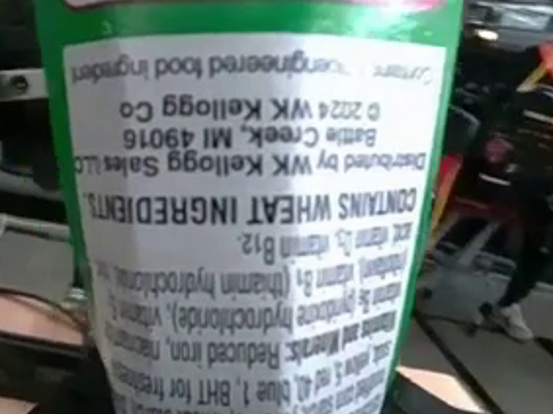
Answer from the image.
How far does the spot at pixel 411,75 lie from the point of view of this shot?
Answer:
6.2 cm
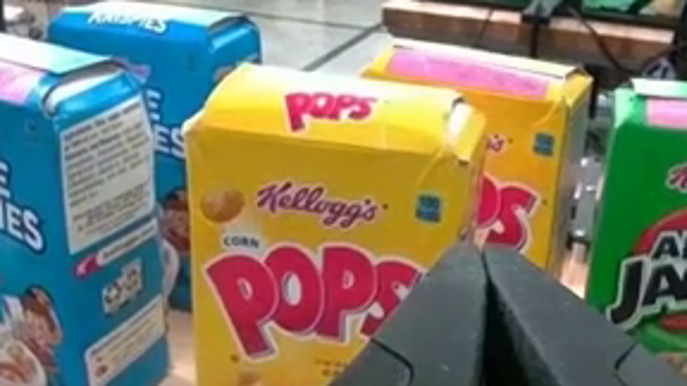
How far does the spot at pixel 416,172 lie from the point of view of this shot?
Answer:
19.3 cm
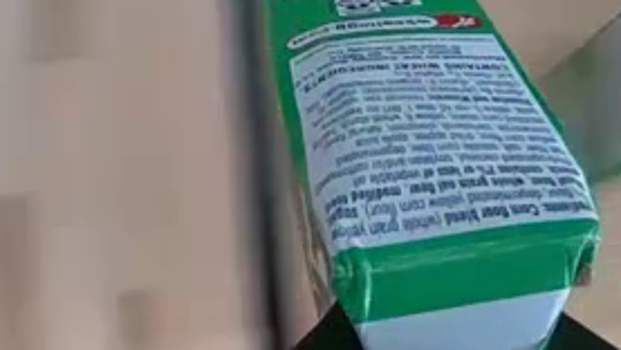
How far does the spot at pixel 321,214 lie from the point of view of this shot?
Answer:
8.0 cm
